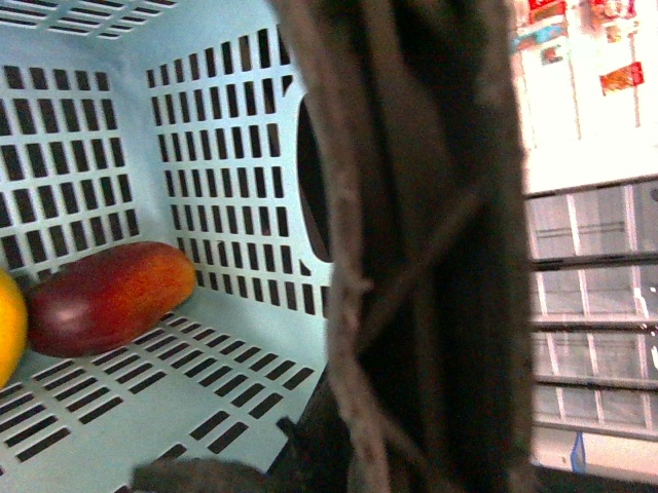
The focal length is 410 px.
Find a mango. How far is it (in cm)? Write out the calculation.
Position in the image: (109, 297)
Endpoints: (92, 254), (126, 343)
Span in pixels = sqrt((126 - 92)^2 + (343 - 254)^2) = 95 px
True span ≈ 6.8 cm
Depth = focal length * true span / span in pixels = 410 * 6.8 / 95 = 29.3 cm
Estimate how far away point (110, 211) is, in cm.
31.6
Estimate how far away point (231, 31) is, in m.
0.255
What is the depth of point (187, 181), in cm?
30.7
